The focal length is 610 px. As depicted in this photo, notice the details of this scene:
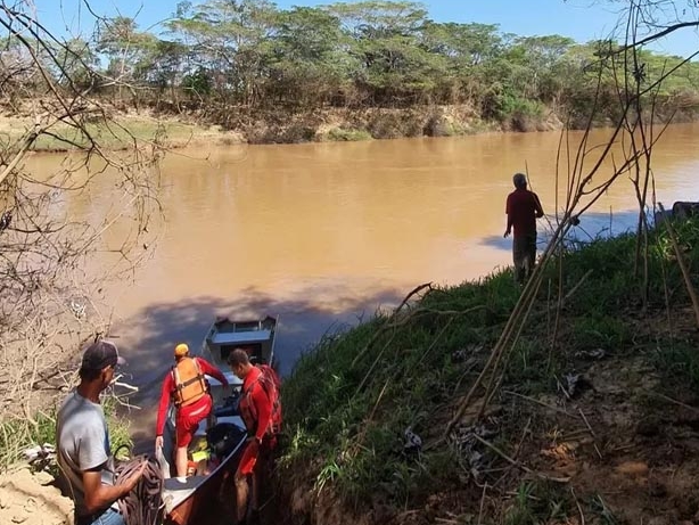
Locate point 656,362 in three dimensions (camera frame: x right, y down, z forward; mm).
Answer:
(1741, 566, 3455)

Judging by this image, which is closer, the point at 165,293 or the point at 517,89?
the point at 165,293

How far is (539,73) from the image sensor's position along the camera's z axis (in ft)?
156

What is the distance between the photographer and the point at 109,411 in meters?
5.92

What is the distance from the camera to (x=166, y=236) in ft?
51.1

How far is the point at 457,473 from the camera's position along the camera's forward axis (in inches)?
122

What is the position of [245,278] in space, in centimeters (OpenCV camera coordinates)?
(-208, 31, 1222)

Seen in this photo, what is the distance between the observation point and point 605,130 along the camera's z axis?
45119 millimetres

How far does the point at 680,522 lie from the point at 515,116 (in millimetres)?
47274

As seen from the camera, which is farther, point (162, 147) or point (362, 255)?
point (362, 255)

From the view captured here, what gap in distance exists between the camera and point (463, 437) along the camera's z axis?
10.8 ft

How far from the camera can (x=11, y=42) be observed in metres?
2.78

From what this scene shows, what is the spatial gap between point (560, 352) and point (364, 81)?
128 ft

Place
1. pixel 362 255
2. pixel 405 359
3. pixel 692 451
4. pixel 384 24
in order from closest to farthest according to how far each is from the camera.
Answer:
pixel 692 451 < pixel 405 359 < pixel 362 255 < pixel 384 24

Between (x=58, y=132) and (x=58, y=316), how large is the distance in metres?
1.93

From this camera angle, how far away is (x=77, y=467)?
8.57ft

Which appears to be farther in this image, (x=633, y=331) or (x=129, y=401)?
(x=129, y=401)

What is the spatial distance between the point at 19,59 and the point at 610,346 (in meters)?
3.76

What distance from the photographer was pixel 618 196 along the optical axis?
18741mm

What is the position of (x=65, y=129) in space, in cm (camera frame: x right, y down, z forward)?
(-145, -68, 308)

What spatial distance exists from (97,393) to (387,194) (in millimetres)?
18904

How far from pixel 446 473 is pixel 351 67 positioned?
38721 millimetres

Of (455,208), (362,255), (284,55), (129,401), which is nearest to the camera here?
(129,401)
